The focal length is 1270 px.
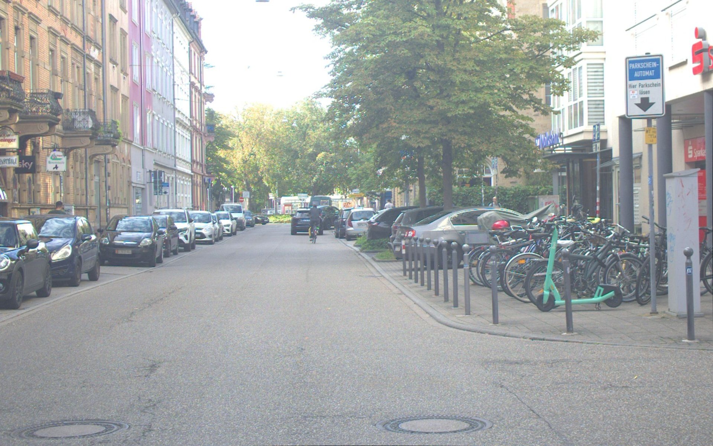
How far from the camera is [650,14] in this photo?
27002 millimetres

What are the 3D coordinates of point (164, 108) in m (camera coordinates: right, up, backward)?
(-11.65, 6.69, -78.26)

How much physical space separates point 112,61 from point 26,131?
68.9ft

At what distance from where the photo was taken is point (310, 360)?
1237cm

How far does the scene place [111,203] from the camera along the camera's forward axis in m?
58.6

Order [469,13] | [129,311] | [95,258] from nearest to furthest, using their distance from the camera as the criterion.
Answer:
[129,311], [95,258], [469,13]

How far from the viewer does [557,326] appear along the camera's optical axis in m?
15.1

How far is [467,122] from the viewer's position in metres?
34.6

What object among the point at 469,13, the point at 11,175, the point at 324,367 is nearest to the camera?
the point at 324,367

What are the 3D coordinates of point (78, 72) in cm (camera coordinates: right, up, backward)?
(-1085, 571, -5001)

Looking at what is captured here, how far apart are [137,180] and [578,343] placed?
53.8 meters

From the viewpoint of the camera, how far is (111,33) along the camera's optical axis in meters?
58.1

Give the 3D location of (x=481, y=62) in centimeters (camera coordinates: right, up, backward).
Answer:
(343, 417, -3432)

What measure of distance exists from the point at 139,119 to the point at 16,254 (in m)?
47.7

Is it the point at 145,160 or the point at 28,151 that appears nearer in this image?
the point at 28,151

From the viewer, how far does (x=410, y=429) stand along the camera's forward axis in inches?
337

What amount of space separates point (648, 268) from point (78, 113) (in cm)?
3628

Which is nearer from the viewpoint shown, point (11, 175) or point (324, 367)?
point (324, 367)

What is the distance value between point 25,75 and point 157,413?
27756 millimetres

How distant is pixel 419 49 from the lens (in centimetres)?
3335

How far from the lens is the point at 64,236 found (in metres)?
26.0

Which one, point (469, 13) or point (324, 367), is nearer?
point (324, 367)

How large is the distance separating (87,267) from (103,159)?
30.5 metres
